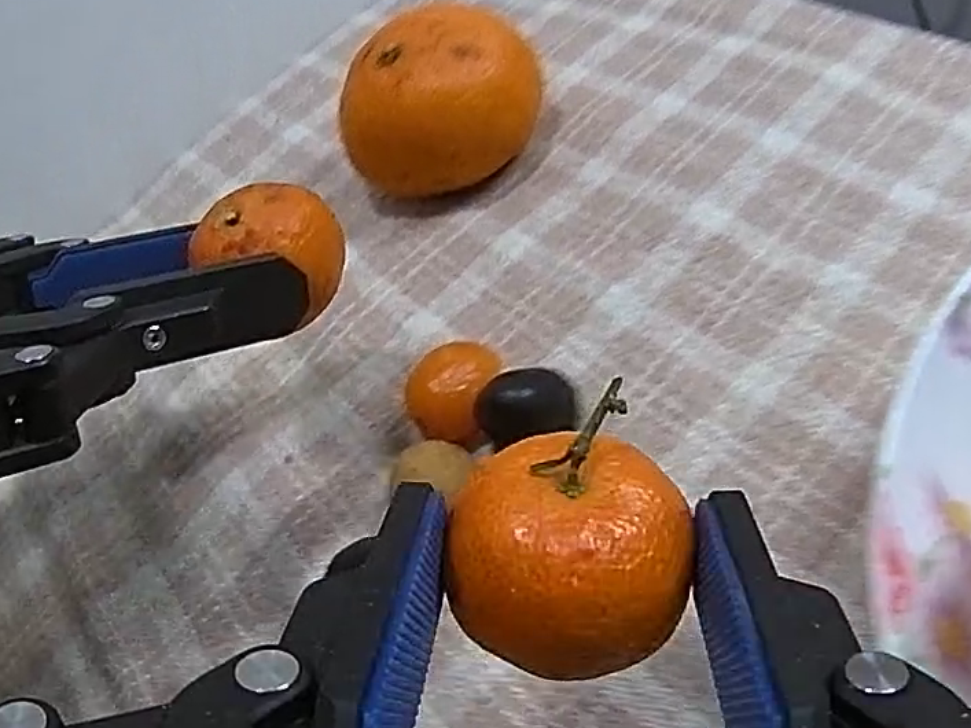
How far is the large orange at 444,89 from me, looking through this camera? ~26.3 cm.
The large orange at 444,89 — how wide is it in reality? ~7.1 cm.
